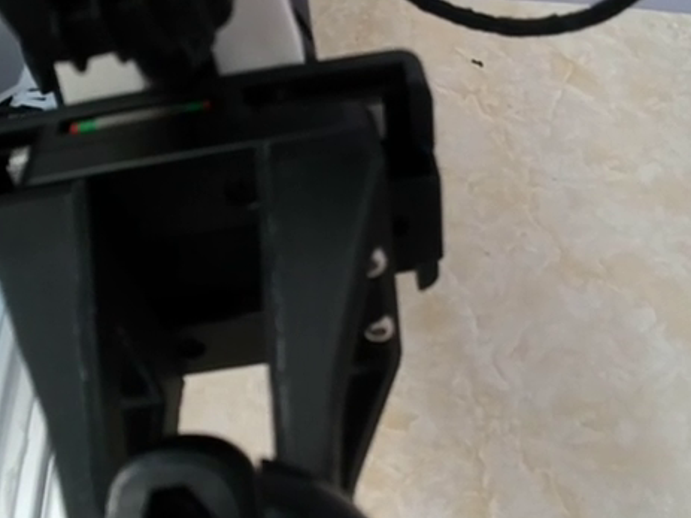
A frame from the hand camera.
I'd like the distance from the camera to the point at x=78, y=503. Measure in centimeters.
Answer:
11.2 cm
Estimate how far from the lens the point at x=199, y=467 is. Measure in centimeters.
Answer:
8.3 cm
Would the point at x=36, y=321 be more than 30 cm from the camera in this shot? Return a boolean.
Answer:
False
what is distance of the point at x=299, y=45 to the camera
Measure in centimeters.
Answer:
18.6 cm
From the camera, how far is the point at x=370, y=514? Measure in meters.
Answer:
0.388 m
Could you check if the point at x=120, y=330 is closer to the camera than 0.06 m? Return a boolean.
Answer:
False
